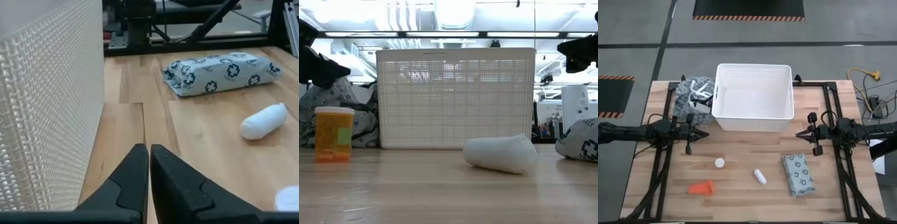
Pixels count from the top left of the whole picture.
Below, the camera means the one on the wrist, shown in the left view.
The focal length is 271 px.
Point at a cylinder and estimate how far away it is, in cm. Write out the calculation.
Location: (264, 121)
Edge pixels: (258, 111), (270, 133)
Size in the image = sqrt((270 - 258)^2 + (133 - 111)^2) = 25 px
True size: about 3.3 cm
Depth = focal length * true size / size in the image = 271 * 3.3 / 25 = 35.8 cm
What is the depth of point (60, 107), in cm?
21.7
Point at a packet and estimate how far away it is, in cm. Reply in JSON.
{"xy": [220, 73], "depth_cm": 49.1}
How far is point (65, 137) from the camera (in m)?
0.234
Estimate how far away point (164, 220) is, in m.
0.083
